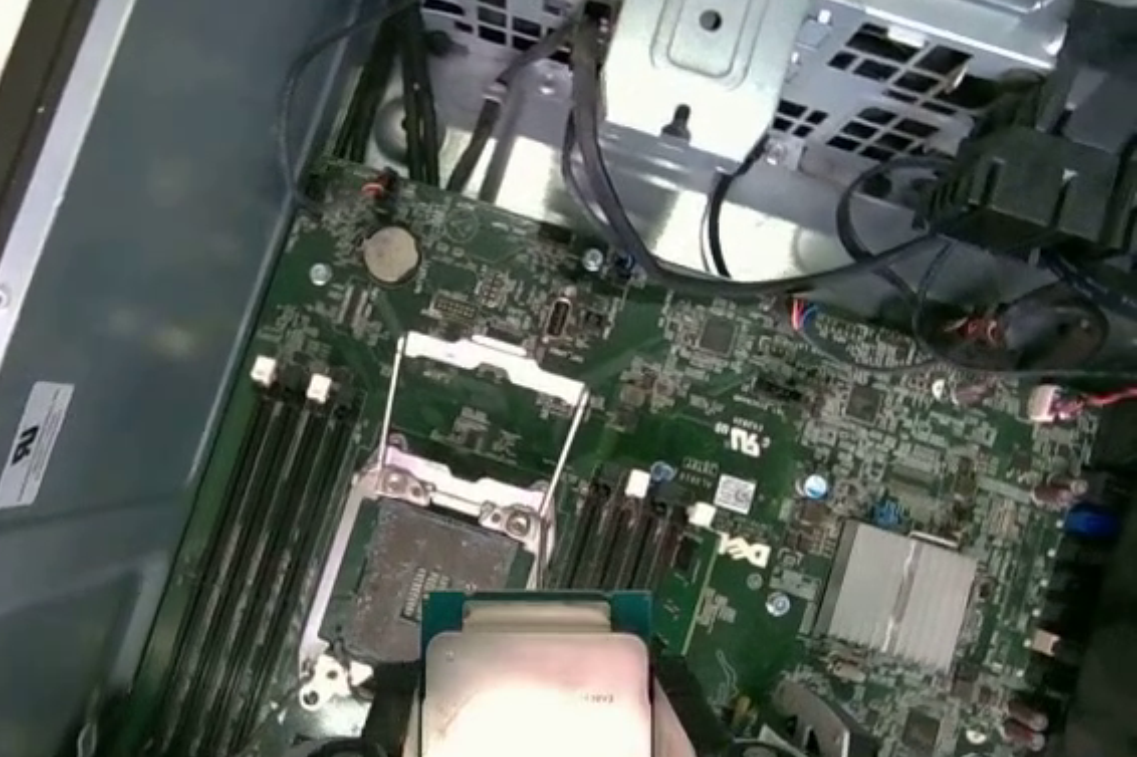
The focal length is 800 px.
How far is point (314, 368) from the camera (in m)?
0.292
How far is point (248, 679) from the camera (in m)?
0.283
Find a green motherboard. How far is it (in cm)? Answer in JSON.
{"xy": [750, 478], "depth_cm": 28.8}
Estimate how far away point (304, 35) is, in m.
0.260
